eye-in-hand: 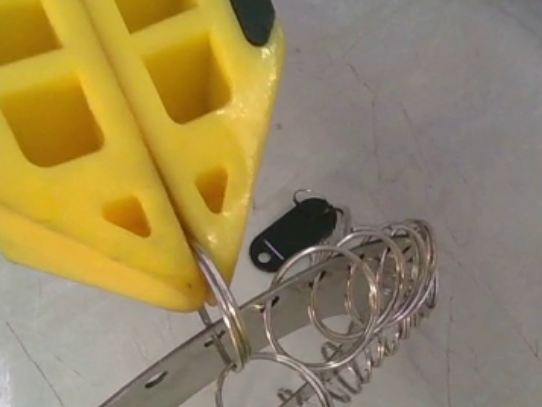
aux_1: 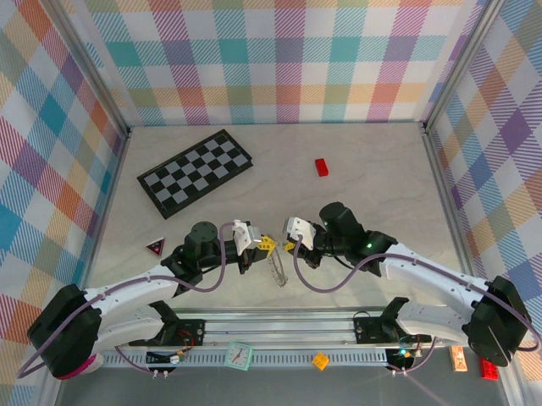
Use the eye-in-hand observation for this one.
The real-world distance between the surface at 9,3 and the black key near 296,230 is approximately 0.22 meters.
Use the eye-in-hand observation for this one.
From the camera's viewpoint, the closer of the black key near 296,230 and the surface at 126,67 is the surface at 126,67.
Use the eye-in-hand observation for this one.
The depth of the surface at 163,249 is 0.08 meters.
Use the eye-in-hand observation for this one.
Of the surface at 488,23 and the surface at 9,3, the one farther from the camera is the surface at 488,23.
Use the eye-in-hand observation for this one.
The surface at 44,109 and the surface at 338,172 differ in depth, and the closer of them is the surface at 44,109.
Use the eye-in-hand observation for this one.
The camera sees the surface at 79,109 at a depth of 0.08 meters.
